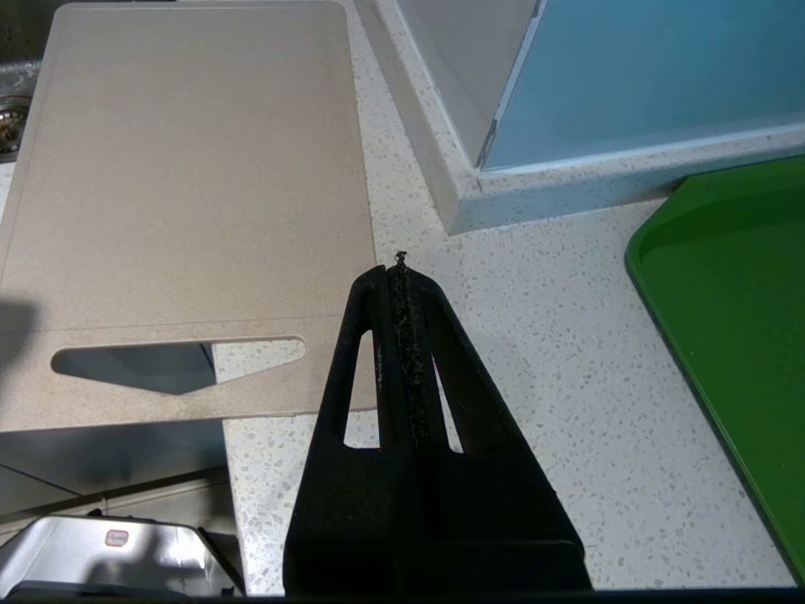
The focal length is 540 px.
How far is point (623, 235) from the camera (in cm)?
39.7
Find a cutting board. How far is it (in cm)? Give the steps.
Location: (186, 229)
Edges: (3, 218), (369, 215)
Apparent size = √((369 - 3)² + (218 - 215)²) = 366 px
Physical size ≈ 25.5 cm
Distance from the camera = focal length · physical size / apparent size = 540 · 25.5 / 366 = 37.6 cm
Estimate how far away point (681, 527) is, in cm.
30.2
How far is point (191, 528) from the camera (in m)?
0.847
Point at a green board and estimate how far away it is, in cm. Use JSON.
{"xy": [753, 252], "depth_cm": 39.7}
